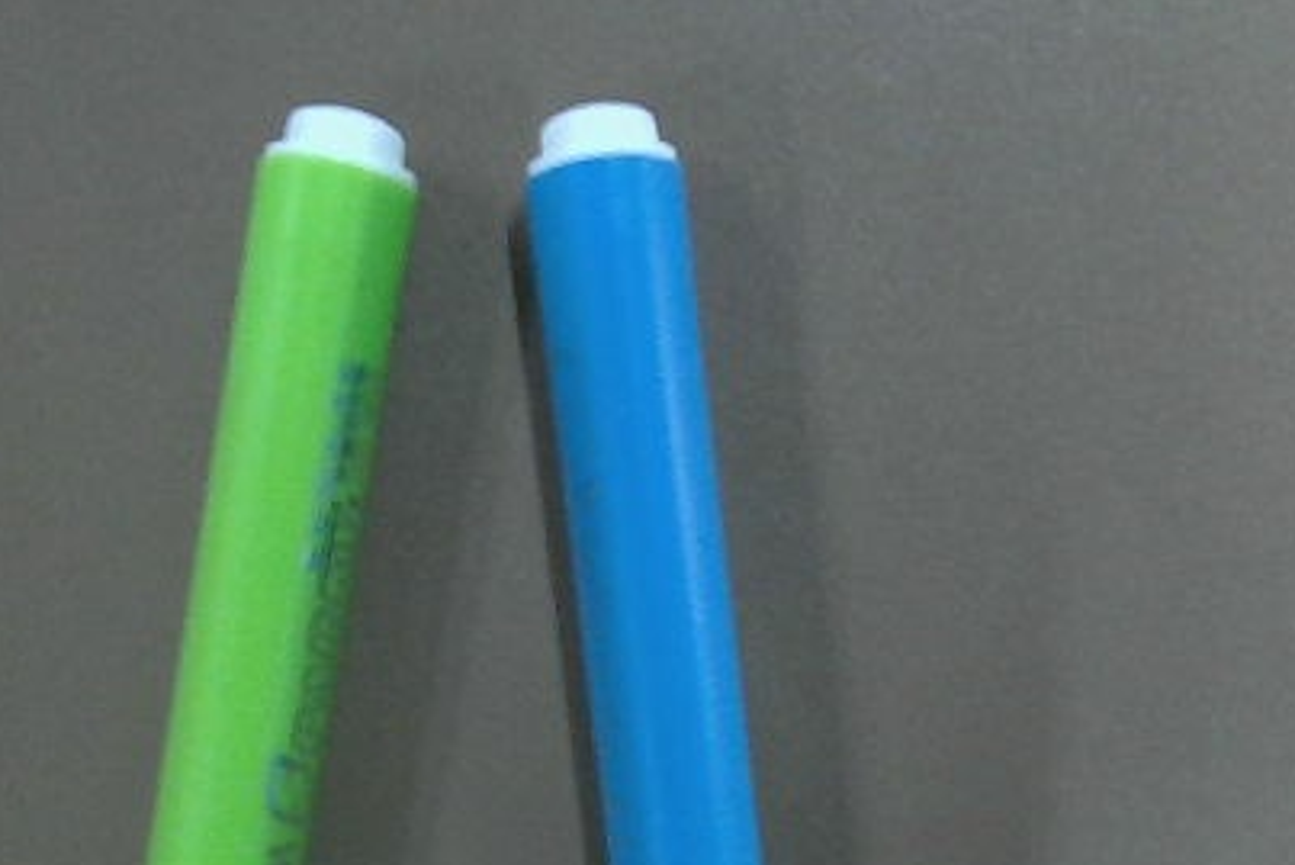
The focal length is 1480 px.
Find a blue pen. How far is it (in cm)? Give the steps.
Location: (615, 271)
Edges: (592, 713), (739, 696)
Span in the image = √((739 − 592)² + (713 − 696)²) = 148 px
True span ≈ 1.4 cm
Depth = focal length × true span / span in the image = 1480 × 1.4 / 148 = 14.0 cm
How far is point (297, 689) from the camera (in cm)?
14.9
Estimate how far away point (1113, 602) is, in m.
0.159
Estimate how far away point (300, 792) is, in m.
0.152
